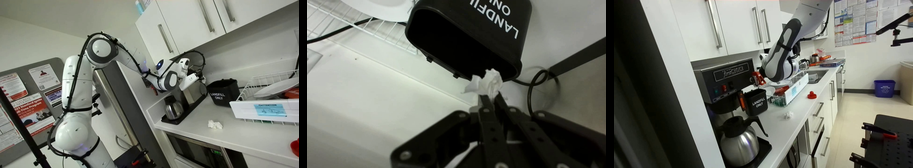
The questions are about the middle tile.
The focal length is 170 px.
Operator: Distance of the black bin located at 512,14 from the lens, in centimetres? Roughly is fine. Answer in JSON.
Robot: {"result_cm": 28}
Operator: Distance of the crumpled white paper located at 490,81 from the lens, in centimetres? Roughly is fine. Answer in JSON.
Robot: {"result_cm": 16}
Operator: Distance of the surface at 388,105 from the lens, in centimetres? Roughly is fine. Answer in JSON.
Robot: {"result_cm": 50}
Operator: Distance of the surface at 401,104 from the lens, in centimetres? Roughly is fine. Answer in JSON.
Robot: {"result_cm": 51}
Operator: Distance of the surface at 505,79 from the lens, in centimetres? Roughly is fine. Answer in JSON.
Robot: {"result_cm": 30}
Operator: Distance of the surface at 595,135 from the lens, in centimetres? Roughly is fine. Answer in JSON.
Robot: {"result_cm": 10}
